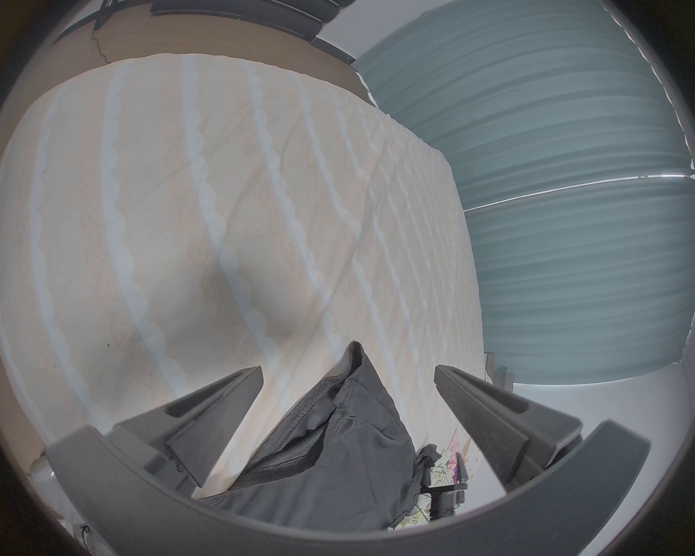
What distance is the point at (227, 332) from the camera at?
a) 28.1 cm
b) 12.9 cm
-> b
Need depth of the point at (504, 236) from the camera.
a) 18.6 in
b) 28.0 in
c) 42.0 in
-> c
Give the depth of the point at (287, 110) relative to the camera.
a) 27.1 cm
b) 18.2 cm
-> b
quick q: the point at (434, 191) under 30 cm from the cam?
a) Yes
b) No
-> b
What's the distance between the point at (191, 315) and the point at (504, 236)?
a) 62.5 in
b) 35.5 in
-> a
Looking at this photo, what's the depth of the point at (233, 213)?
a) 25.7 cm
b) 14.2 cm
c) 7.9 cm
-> b
